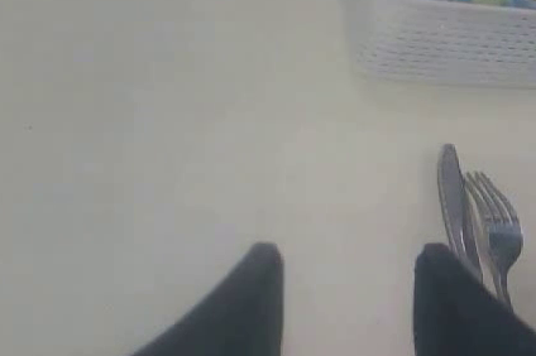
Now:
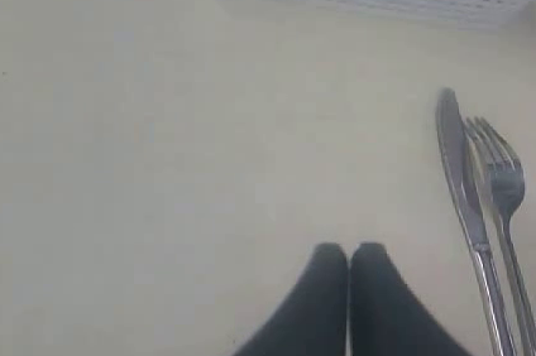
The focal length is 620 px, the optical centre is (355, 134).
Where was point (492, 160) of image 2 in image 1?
[490, 215]
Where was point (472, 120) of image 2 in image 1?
[472, 176]
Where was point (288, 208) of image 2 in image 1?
[294, 257]
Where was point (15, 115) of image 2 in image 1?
[42, 163]
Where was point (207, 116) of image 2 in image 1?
[221, 167]
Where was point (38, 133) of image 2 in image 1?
[62, 180]
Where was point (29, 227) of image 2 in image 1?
[50, 271]
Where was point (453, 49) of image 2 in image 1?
[455, 106]
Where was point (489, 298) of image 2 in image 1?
hidden
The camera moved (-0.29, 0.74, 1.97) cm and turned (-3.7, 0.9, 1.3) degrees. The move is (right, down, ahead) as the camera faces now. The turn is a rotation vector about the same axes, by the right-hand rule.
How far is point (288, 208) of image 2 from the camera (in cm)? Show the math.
In image 1: (294, 257)
Lens distortion: small
Without the rotation = (294, 257) rotated by (3.7, -0.9, -1.3) degrees = (287, 217)
Disparity in y = 217 - 208 = 9 px, too small to triangulate
Depth ≈ 33.6 cm
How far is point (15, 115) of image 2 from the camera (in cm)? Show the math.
In image 1: (42, 163)
Lens distortion: small
Without the rotation = (42, 163) rotated by (3.7, -0.9, -1.3) degrees = (30, 130)
Disparity in x = 30 - 15 = 15 px
Pixels from centre = 30 - 355 = -325 px
Depth = (focal length × move right - pixels from centre × move ahead) / disparity = (620 × (-0.29) - (-325) × 1.97) / 15 = (-179.8 - (-640.25)) / 15 = 460.45 / 15 = 30.7 cm
